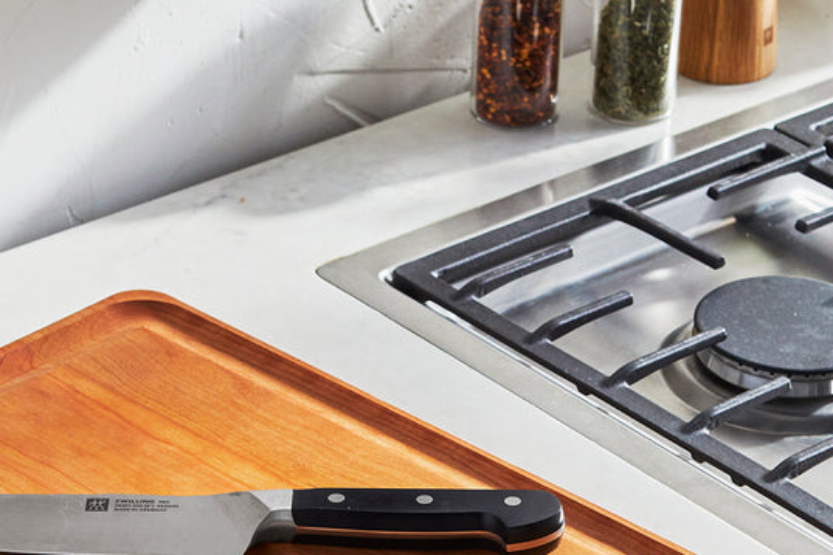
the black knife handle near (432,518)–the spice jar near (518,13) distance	0.44 meters
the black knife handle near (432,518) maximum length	0.12 meters
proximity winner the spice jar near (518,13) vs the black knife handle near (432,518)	the black knife handle
